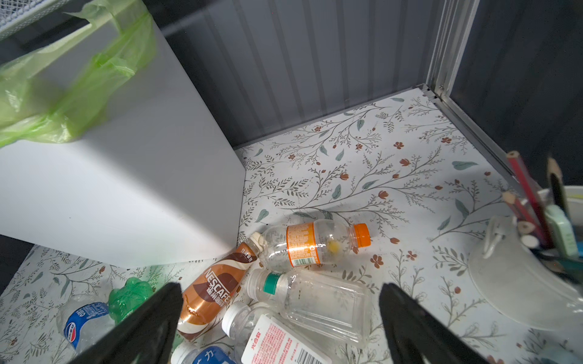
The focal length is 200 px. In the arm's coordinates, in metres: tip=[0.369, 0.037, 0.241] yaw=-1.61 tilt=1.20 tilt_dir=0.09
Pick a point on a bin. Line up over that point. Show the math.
Bin: at (126, 189)
Spot straight below the gripper: (329, 333)
Gap right in the image ≈ -0.164 m
Gap up in the image ≈ 0.103 m
Image right, in the arm's axes = (cos(yaw), sin(yaw)) = (cos(-1.61), sin(-1.61)) = (-0.039, -0.999)
Image up, in the arm's axes = (-sin(yaw), cos(yaw)) = (0.999, -0.039)
Move = gap right × image right + gap up × image up = -0.164 × (-0.039, -0.999) + 0.103 × (0.999, -0.039) = (0.109, 0.160) m
Target = tip + move = (0.369, 0.037) + (0.109, 0.160) = (0.478, 0.197) m
Length of the move = √(0.109² + 0.160²) = 0.194 m
Already lined up (within 0.02 m)? 0.194 ≥ 0.02, so no
